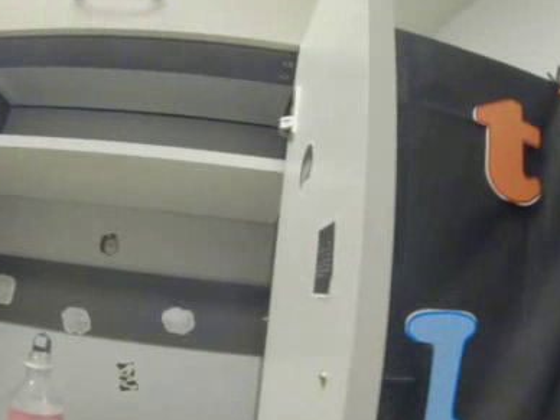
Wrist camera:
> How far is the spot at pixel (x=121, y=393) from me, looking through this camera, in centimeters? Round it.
About 64 centimeters.
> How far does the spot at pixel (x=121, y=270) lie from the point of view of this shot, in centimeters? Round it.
I'd estimate 69 centimeters.
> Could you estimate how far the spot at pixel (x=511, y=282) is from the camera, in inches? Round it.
The camera is 31 inches from the spot at pixel (x=511, y=282).
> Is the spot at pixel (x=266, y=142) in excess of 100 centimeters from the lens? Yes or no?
No.
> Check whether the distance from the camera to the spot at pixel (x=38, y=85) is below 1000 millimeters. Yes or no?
Yes.
